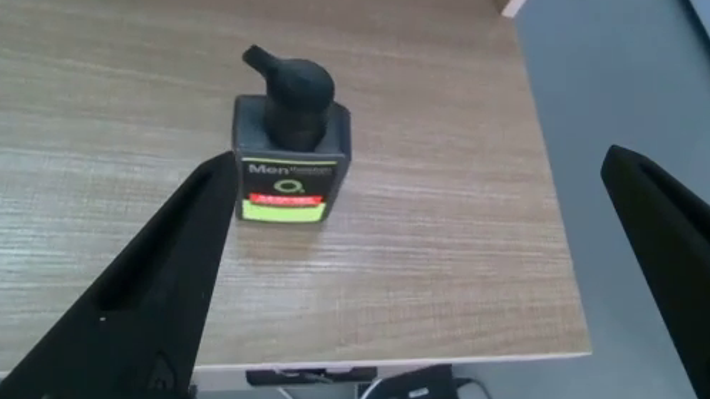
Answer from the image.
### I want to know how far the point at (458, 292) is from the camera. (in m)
0.337

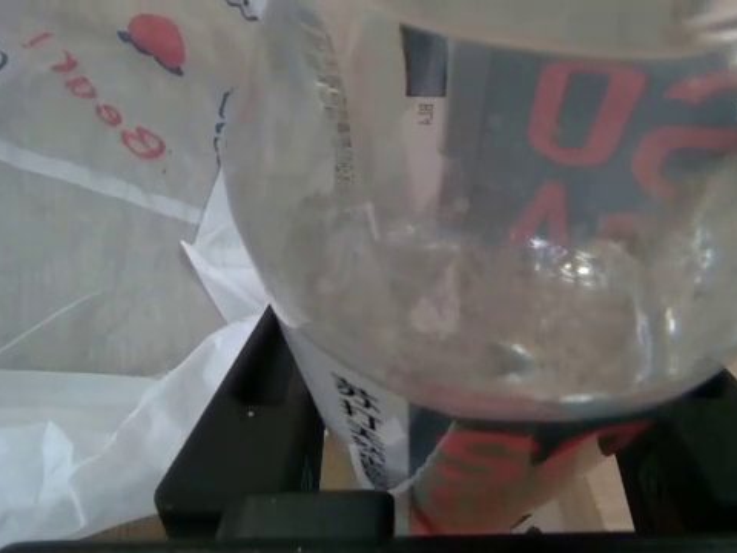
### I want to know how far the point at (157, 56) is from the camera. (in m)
0.255

